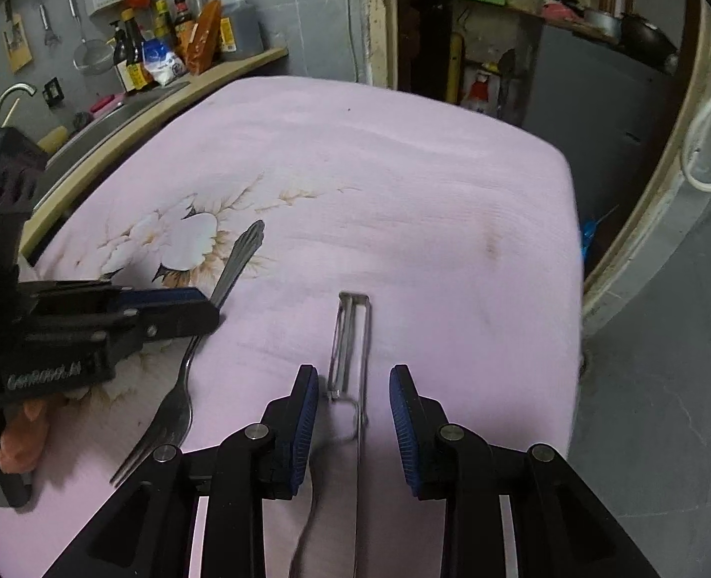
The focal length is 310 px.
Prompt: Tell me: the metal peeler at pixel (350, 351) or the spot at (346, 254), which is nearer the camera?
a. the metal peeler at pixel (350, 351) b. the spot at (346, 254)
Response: a.

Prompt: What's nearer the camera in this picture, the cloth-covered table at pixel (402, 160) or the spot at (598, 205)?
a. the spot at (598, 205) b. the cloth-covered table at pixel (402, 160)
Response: b.

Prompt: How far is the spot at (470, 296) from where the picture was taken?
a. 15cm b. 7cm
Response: a.

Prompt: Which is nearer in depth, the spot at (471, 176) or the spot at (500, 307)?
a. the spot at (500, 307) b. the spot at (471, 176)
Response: a.

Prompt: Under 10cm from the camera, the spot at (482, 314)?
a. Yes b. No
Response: b.

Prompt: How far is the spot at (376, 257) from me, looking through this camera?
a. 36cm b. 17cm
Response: b.

